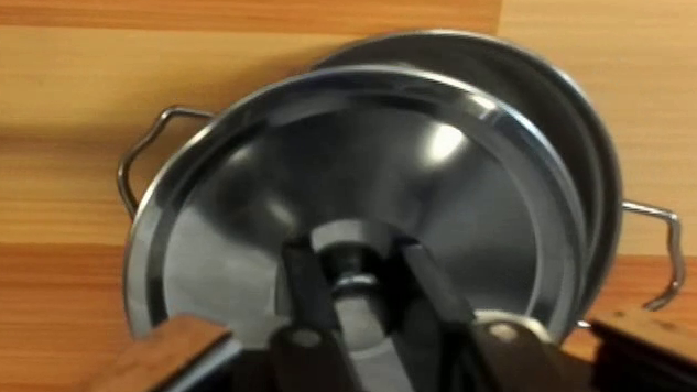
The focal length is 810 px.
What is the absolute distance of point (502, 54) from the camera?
206 mm

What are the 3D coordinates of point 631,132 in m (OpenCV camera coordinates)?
(0.080, -0.018, 0.248)

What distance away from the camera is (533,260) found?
19.4 cm

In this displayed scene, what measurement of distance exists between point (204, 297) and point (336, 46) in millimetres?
81

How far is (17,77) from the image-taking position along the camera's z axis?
208mm

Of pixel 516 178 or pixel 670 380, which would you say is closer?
pixel 670 380

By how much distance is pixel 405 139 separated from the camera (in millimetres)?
179

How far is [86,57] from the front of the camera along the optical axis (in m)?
0.210

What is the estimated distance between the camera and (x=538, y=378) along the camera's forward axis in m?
0.117

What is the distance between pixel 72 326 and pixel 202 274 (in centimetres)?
7.5

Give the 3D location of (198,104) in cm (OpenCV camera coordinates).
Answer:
(-4.1, -2.6, 22.1)

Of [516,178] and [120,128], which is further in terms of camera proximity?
[120,128]

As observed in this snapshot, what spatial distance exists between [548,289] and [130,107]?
0.117m

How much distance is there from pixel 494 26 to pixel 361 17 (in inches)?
1.46

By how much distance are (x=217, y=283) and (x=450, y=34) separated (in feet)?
0.275

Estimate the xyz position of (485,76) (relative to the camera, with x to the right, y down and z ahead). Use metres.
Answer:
(0.033, -0.030, 0.209)

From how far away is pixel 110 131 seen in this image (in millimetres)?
217

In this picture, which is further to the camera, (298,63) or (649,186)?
(649,186)

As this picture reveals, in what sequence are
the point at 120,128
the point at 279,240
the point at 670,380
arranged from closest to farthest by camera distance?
the point at 670,380, the point at 279,240, the point at 120,128

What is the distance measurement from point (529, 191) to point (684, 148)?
8.6 cm

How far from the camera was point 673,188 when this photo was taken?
256mm

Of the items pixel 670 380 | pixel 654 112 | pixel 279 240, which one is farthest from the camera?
pixel 654 112

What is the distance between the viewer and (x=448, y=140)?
0.595 feet
